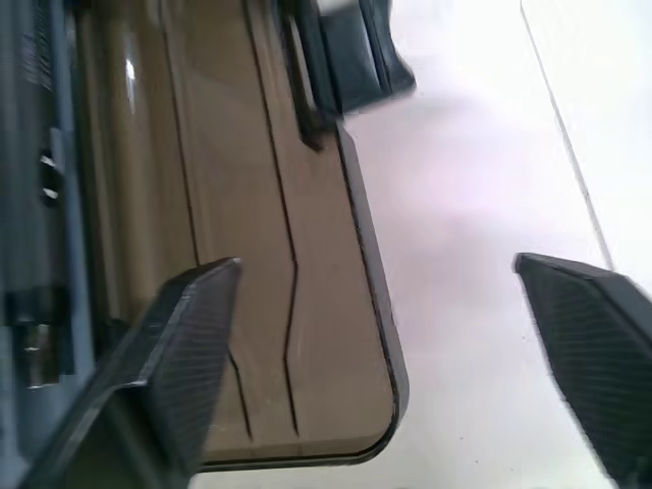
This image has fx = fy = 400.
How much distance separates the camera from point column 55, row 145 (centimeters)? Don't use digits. thirteen centimetres
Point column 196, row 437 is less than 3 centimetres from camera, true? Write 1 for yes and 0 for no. 0
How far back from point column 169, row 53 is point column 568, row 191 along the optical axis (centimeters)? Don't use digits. six centimetres
